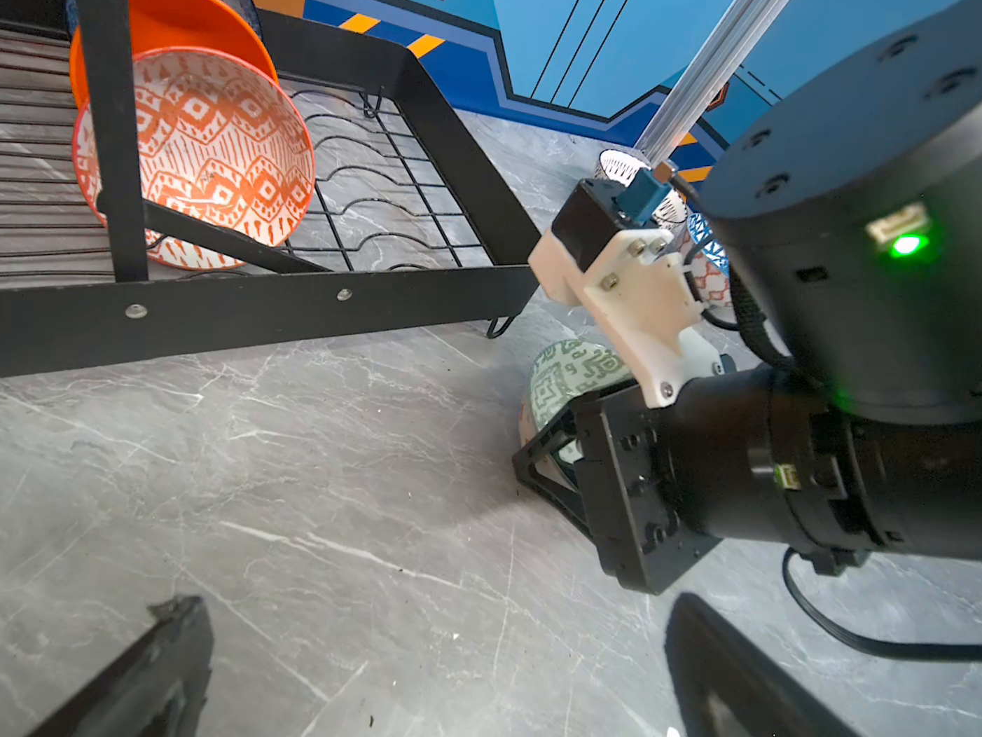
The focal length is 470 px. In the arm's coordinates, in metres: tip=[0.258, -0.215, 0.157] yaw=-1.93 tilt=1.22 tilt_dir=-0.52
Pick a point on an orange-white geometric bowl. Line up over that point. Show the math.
Orange-white geometric bowl: at (223, 138)
Going straight down, the gripper lands at: (301, 715)
Gap right in the picture ≈ -0.106 m
Gap up in the picture ≈ 0.260 m
Picture right, in the arm's axes = (cos(yaw), sin(yaw)) = (cos(-1.93), sin(-1.93)) = (-0.352, -0.936)
Picture up, in the arm's axes = (-sin(yaw), cos(yaw)) = (0.936, -0.352)
Move = gap right × picture right + gap up × picture up = -0.106 × (-0.352, -0.936) + 0.260 × (0.936, -0.352) = (0.281, 0.008) m
Target = tip + move = (0.258, -0.215) + (0.281, 0.008) = (0.539, -0.207) m
Distance to move = √(0.281² + 0.008²) = 0.281 m
Already lined up (within 0.02 m)? 0.281 ≥ 0.02, so no
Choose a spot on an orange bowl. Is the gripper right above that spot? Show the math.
Orange bowl: at (176, 15)
Going straight down, the gripper lands at: (301, 715)
Gap right in the picture ≈ -0.143 m
Gap up in the picture ≈ 0.289 m
Picture right, in the arm's axes = (cos(yaw), sin(yaw)) = (cos(-1.93), sin(-1.93)) = (-0.352, -0.936)
Picture up, in the arm's axes = (-sin(yaw), cos(yaw)) = (0.936, -0.352)
Move = gap right × picture right + gap up × picture up = -0.143 × (-0.352, -0.936) + 0.289 × (0.936, -0.352) = (0.321, 0.032) m
Target = tip + move = (0.258, -0.215) + (0.321, 0.032) = (0.579, -0.183) m
Distance to move = √(0.321² + 0.032²) = 0.323 m
Lined up (within 0.02 m)? 0.323 ≥ 0.02, so no
